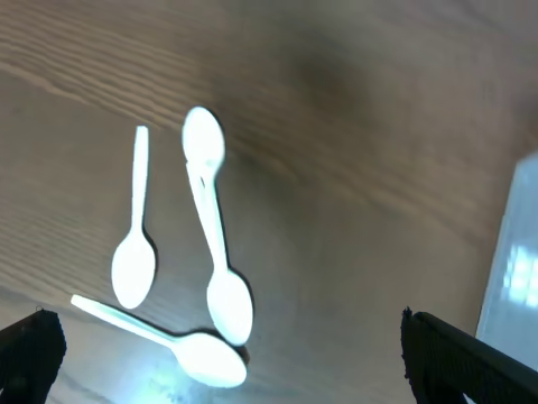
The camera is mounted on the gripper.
To point right at the white spoon at (211,363), the image-frame shift for the gripper is down.
With the gripper as reference, the white spoon at (211,363) sits to the left.
From the lens, the white spoon at (211,363) is about 12.6 inches away.
